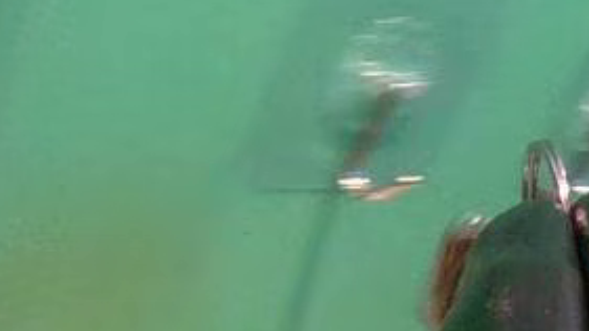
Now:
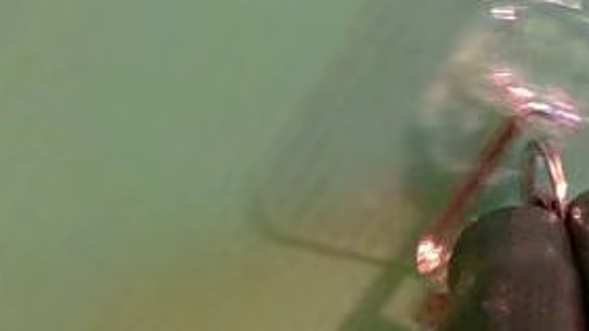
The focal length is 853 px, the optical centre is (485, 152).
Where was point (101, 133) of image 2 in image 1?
out of view
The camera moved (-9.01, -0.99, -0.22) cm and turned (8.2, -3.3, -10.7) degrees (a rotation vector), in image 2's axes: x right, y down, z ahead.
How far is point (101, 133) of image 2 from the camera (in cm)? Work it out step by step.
Match in image 1: out of view, so can't triangulate
Depth by eye ≈ 9.0 cm
